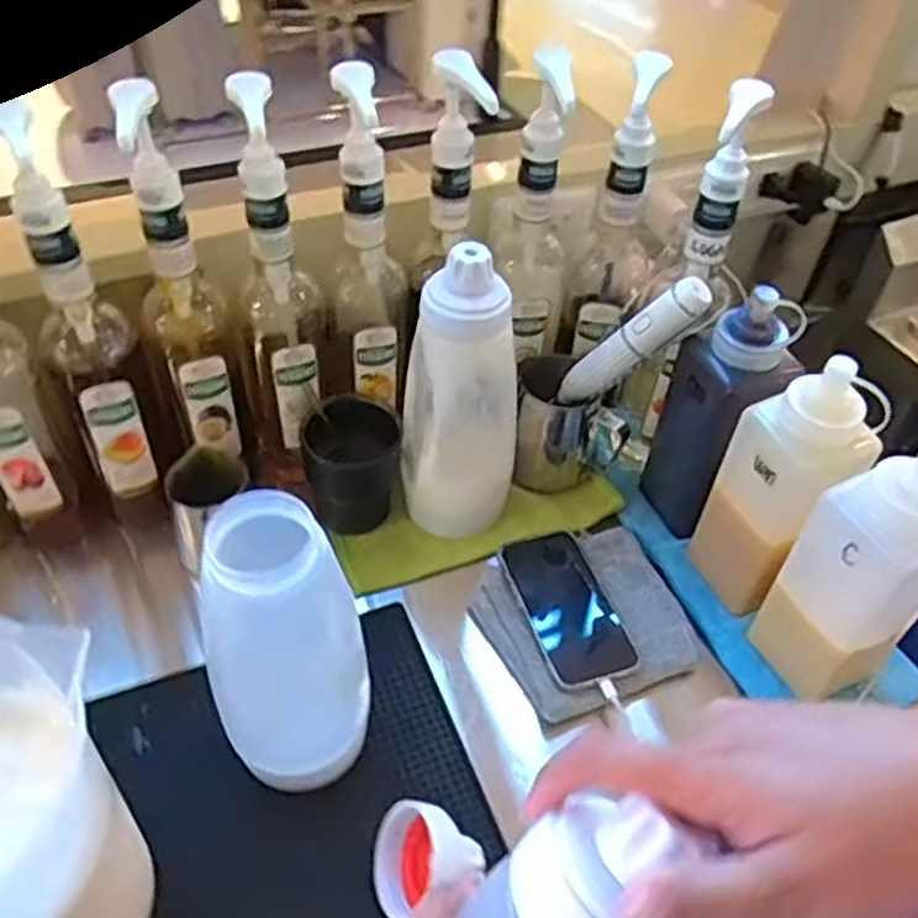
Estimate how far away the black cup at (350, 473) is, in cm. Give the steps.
Edges: (352, 393), (351, 535)
Physical size ≈ 12.7 cm
Size in pixels = √((352 − 351)² + (535 − 393)²) = 142 px
Focal length ≈ 820 px
Distance = focal length × physical size ÷ size in pixels = 820 × 12.7 ÷ 142 = 73.3 cm
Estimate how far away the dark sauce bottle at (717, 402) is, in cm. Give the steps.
Edges: (792, 301), (651, 507)
Physical size ≈ 21.4 cm
Size in pixels = √((792 − 651)² + (507 − 301)²) = 250 px
Distance = focal length × physical size ÷ size in pixels = 820 × 21.4 ÷ 250 = 70.2 cm
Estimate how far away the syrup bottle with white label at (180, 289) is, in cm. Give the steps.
Edges: (136, 77), (213, 447)
Physical size ≈ 30.0 cm
Size in pixels = √((213 − 136)² + (447 − 77)²) = 378 px
Distance = focal length × physical size ÷ size in pixels = 820 × 30.0 ÷ 378 = 65.1 cm
